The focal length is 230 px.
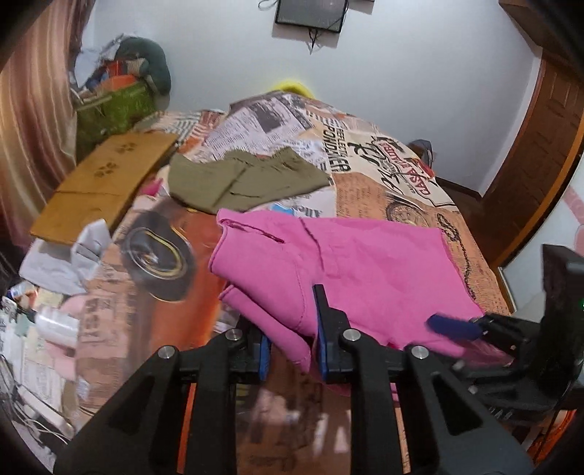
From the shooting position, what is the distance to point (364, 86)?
124.3 cm

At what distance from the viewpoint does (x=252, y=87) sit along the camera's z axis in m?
1.266

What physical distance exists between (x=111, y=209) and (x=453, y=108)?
2.148 m

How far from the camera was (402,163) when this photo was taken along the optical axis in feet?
1.912

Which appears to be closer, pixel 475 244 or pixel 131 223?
pixel 131 223

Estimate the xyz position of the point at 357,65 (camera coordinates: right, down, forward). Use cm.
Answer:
(43.2, -113.1, 113.3)

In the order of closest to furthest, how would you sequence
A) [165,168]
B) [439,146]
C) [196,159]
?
[165,168], [196,159], [439,146]

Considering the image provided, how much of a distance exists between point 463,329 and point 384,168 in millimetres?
506

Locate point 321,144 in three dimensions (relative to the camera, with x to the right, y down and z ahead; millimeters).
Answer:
(81, -261, 603)

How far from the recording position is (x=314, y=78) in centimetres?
122.6

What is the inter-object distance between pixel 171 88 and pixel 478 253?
1.896 metres

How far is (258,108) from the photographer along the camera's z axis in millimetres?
647

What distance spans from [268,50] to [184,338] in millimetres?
1565

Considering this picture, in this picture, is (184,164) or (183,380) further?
(184,164)

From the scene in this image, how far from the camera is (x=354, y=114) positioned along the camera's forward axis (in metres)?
1.410

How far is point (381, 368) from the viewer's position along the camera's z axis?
0.206 feet

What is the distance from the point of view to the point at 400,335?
15.5 cm

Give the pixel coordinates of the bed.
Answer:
[394, 190]
